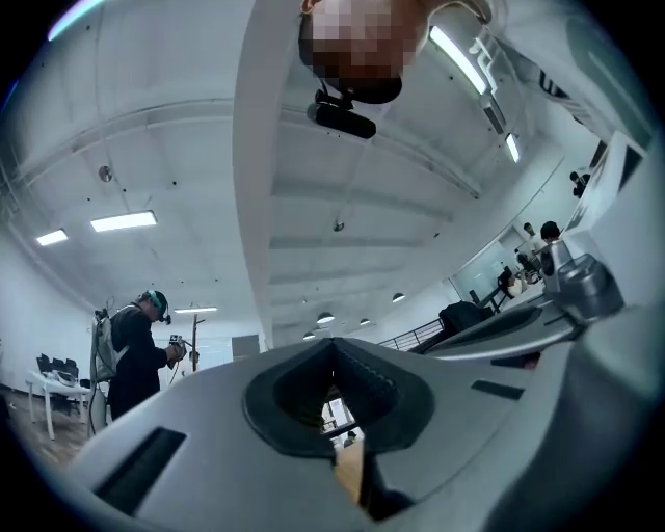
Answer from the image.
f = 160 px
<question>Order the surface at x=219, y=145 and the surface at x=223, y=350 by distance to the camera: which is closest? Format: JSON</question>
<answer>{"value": "surface at x=219, y=145"}</answer>
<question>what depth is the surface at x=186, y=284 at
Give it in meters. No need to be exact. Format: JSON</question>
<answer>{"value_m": 3.4}</answer>
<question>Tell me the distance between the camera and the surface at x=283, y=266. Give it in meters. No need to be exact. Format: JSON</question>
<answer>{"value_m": 3.9}</answer>
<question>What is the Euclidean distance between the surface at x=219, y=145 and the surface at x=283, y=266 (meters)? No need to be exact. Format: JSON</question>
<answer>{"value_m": 2.9}</answer>
